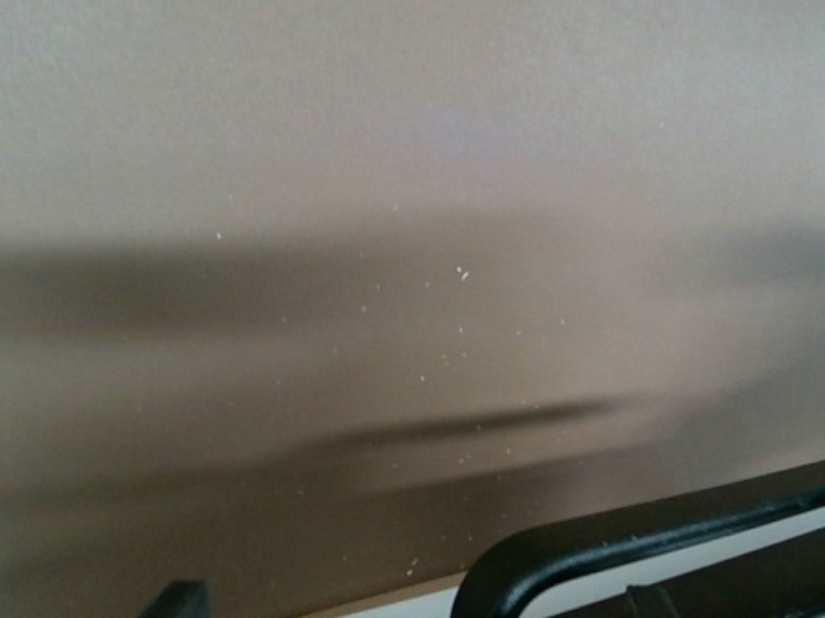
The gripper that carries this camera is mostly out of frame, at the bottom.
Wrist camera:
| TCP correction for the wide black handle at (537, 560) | Right by 2.6 cm, up by 1.6 cm |
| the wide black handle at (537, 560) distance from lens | 14.7 cm |
